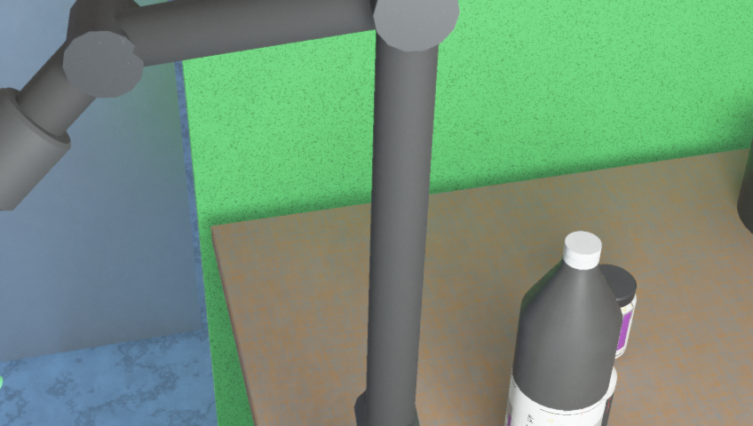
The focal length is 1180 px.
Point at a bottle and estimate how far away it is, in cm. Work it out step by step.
Pixel: (566, 343)
Opposite edges: (517, 325), (618, 338)
Size in pixels = √((618 - 517)² + (338 - 325)²) = 102 px
Real size ≈ 8.5 cm
Distance = focal length · real size / size in pixels = 1180 · 8.5 / 102 = 98.3 cm
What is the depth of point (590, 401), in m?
1.033
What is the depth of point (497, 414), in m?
1.232
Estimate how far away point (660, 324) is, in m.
1.341
